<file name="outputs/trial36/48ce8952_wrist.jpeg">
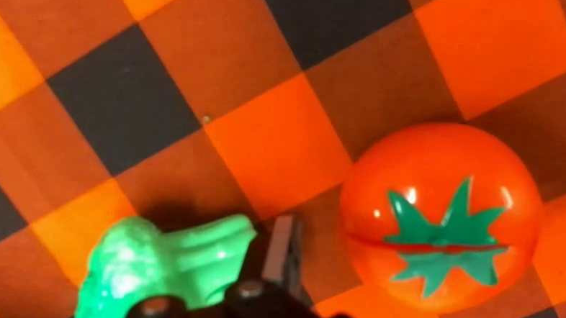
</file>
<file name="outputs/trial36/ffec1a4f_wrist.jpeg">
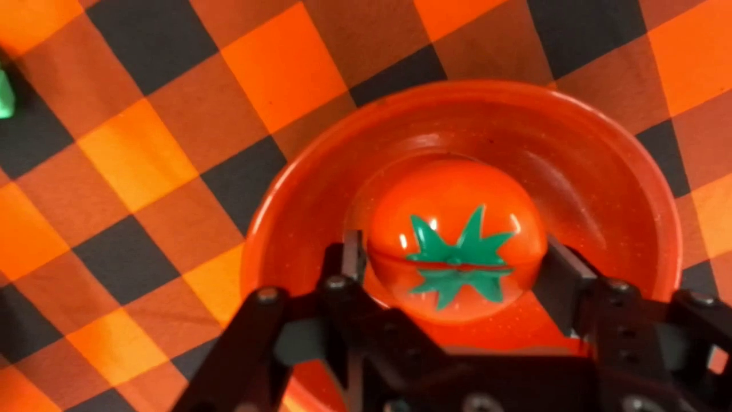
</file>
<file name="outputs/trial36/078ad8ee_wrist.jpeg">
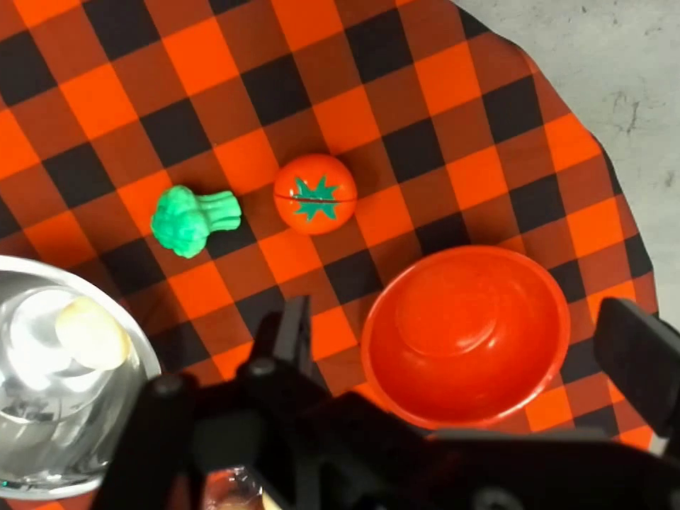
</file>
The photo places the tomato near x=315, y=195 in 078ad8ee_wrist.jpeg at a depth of 362 mm.
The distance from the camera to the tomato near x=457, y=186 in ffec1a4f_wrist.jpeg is 141 mm.
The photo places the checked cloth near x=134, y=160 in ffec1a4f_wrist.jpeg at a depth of 195 mm.
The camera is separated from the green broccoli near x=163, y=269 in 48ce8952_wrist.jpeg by 166 mm.
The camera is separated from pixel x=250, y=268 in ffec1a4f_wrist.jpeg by 153 mm.
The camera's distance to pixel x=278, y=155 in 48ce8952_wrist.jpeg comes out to 188 mm.
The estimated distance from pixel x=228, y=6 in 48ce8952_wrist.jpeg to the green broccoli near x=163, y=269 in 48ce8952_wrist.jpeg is 85 mm.
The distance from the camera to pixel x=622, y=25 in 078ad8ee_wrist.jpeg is 1003 mm.
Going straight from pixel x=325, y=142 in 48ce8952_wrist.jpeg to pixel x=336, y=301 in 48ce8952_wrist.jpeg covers 65 mm.
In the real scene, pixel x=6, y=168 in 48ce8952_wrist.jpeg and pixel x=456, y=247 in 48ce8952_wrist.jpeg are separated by 164 mm, point to point.
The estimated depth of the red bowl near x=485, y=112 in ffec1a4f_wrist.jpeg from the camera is 142 mm.
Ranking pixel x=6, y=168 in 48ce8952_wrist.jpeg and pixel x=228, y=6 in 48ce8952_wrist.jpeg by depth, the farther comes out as pixel x=6, y=168 in 48ce8952_wrist.jpeg.
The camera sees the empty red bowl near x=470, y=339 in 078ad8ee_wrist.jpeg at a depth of 452 mm.
